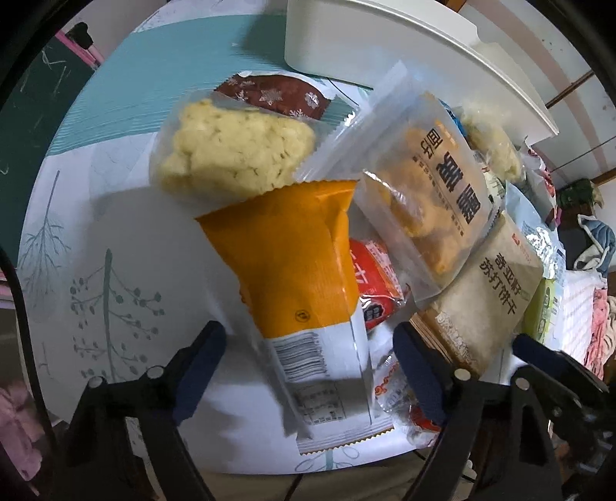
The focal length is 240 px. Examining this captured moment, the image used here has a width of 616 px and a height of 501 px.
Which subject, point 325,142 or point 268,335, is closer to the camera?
point 268,335

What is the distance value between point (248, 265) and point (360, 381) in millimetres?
60

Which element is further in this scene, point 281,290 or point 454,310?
point 454,310

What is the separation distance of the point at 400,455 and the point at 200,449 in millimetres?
137

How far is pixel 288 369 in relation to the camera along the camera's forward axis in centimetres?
7.8

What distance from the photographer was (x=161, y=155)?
0.101 meters

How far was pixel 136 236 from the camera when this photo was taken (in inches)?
4.49

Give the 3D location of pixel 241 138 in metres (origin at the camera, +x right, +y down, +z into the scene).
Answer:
(-0.032, -0.062, 0.104)

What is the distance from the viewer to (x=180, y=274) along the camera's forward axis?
4.57 inches

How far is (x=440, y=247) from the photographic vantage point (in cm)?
10.5

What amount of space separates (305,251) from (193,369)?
2.41 inches

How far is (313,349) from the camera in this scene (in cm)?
7.6

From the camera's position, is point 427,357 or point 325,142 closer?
point 427,357

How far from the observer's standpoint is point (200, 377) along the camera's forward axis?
81mm

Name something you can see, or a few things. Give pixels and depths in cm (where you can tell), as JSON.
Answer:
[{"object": "red packet", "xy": [377, 278], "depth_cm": 10.3}, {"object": "white tablecloth", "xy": [127, 239], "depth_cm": 11.3}, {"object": "orange-and-white packet", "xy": [304, 270], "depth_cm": 7.2}, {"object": "white bin", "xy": [385, 39]}]

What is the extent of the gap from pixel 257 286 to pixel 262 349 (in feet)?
0.195

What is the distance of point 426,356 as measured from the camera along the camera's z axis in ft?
0.262

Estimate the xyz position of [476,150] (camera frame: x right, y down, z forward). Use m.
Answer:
(0.151, -0.098, 0.152)
